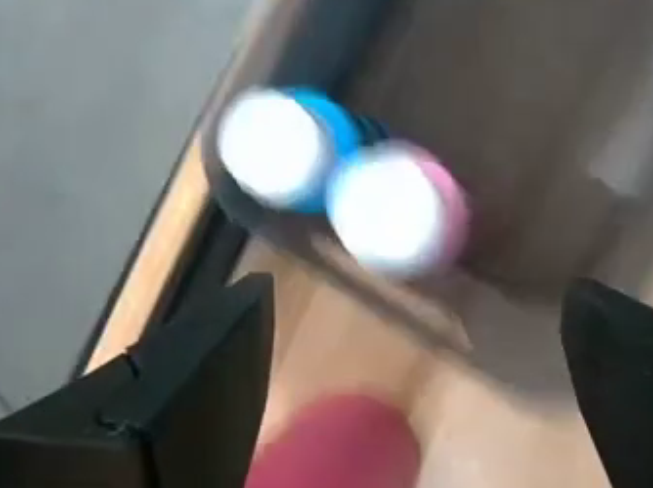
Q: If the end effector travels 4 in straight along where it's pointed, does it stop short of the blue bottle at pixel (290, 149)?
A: No.
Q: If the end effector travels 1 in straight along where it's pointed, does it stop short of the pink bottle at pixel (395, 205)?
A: Yes.
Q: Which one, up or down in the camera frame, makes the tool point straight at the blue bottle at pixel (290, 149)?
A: Up.
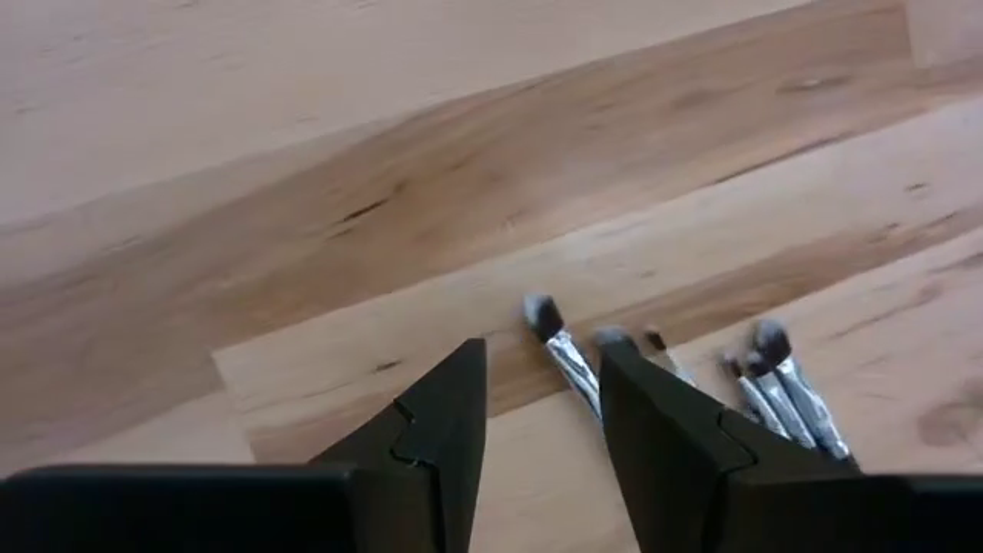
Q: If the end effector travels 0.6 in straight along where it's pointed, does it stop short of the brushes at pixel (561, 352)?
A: Yes.
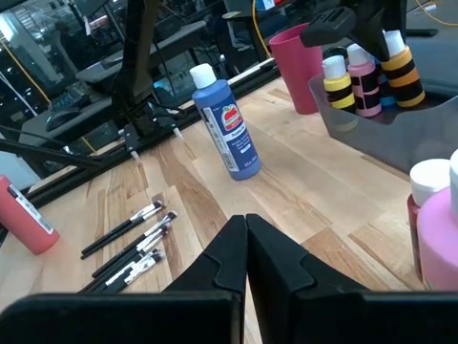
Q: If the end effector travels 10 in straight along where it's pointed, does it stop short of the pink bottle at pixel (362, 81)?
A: Yes.
